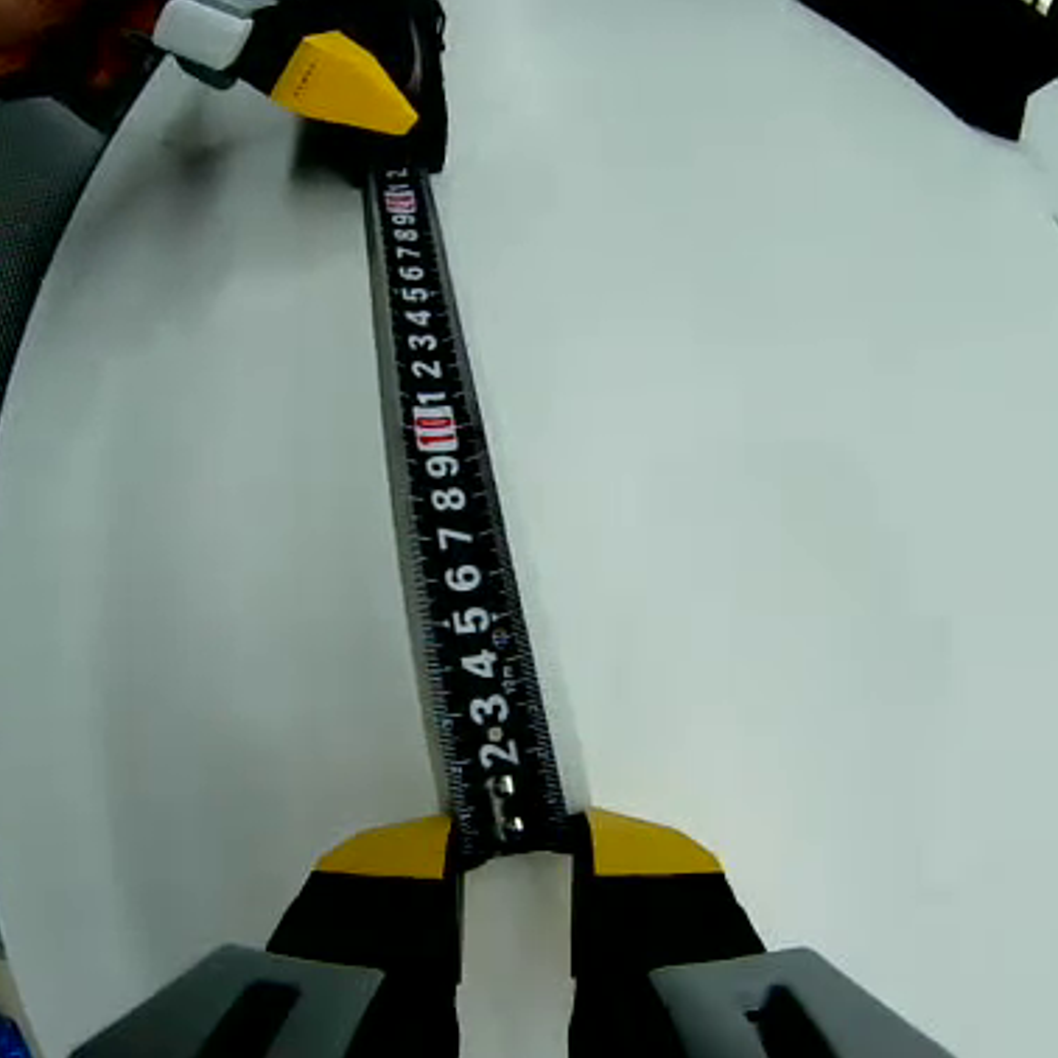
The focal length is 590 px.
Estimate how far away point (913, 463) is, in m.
0.154
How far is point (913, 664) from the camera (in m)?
0.132
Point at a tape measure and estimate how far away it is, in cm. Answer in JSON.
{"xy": [471, 642], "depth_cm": 11.9}
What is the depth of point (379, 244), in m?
0.176
